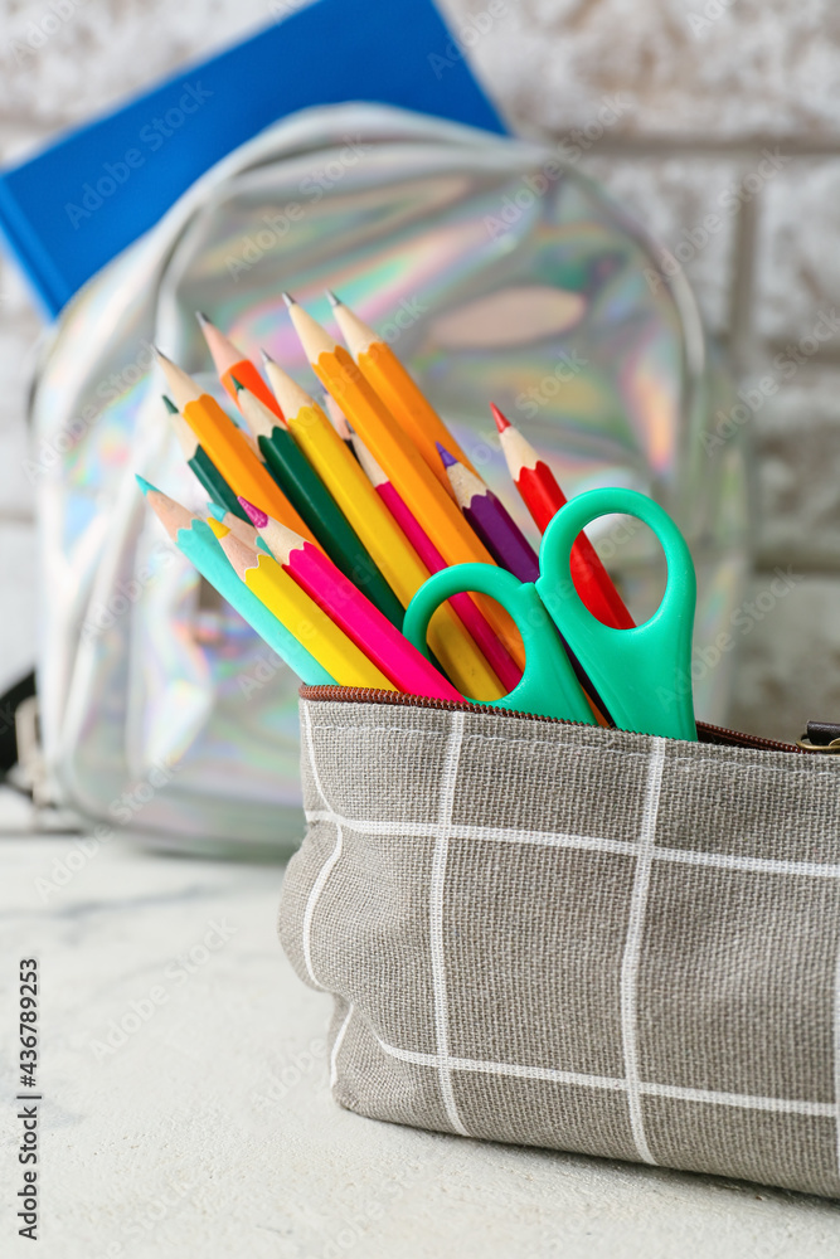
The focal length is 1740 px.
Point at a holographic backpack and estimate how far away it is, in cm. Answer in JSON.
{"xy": [469, 341], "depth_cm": 48.6}
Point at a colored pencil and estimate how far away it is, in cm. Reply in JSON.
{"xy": [398, 460], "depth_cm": 35.6}
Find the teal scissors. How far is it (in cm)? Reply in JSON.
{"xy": [597, 646], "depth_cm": 33.9}
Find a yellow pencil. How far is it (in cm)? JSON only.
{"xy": [379, 533], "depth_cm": 35.7}
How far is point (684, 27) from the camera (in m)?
0.556
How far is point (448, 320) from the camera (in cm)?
48.6
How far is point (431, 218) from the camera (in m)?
0.490
